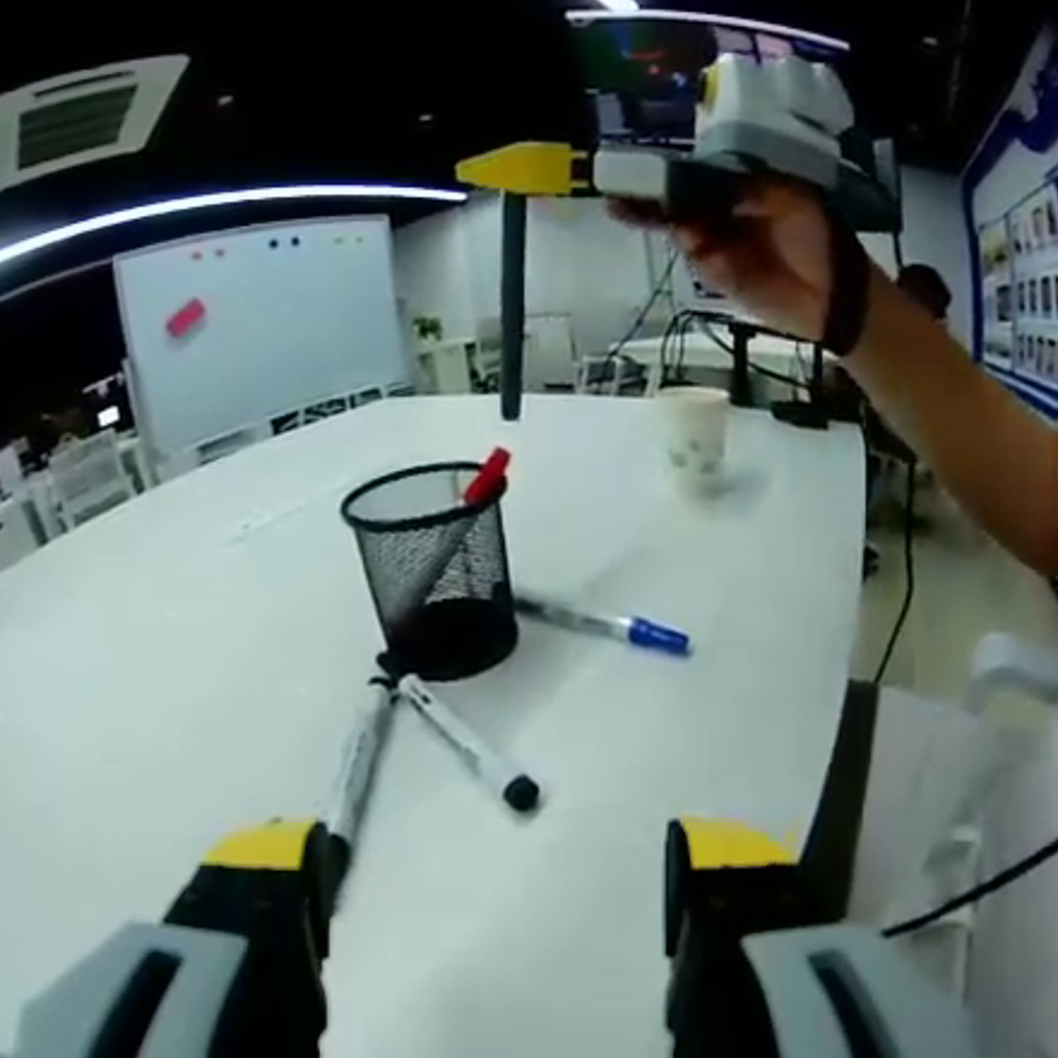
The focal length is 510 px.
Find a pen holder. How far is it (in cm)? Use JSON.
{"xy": [434, 549], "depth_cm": 23.7}
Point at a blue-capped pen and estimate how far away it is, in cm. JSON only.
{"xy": [636, 631], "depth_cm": 27.4}
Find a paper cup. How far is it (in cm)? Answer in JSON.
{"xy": [696, 414], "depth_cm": 41.2}
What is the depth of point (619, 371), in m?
2.272
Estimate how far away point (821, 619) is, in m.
0.271
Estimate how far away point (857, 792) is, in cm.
27.3
